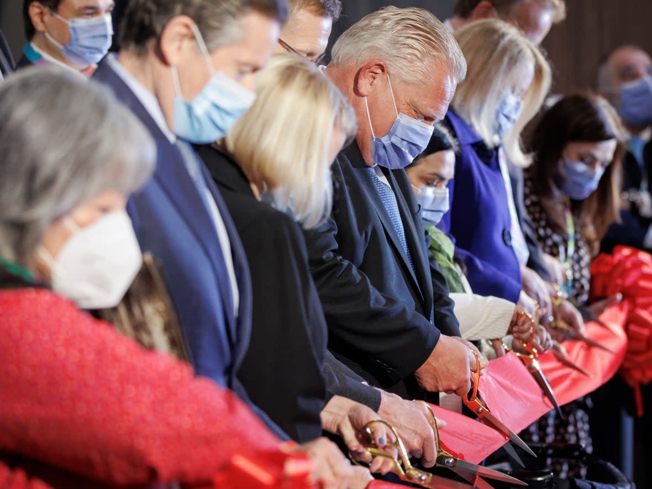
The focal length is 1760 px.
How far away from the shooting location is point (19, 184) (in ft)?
7.48

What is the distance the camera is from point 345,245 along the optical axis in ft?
13.6

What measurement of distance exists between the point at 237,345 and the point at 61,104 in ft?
2.29

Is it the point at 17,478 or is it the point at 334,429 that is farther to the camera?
the point at 334,429

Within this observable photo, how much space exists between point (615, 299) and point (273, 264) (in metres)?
4.12

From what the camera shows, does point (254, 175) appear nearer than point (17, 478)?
No

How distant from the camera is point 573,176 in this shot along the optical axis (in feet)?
23.5

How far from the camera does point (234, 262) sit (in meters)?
2.93

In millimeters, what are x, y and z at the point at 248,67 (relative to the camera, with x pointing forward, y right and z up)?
(2936, -130, 296)

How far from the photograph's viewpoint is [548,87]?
662 centimetres

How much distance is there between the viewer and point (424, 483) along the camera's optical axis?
10.6 ft

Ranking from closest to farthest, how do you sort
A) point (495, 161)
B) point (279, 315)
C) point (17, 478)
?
point (17, 478)
point (279, 315)
point (495, 161)

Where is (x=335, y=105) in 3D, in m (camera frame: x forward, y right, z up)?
(3.23, 0.02, 0.26)

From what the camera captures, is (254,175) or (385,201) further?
(385,201)

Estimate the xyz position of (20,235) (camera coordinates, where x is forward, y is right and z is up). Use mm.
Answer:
(2309, -401, 12)

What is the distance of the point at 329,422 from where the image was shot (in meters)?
3.41

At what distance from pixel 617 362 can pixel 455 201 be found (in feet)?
3.07

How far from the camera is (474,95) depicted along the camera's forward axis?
5.96 metres

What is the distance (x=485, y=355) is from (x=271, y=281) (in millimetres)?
2448

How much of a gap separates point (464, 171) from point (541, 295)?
626 millimetres

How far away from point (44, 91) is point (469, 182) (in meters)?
3.71

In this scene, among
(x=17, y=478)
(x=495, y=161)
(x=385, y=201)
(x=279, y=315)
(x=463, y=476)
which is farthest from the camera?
(x=495, y=161)

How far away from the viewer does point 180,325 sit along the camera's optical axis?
9.00 feet
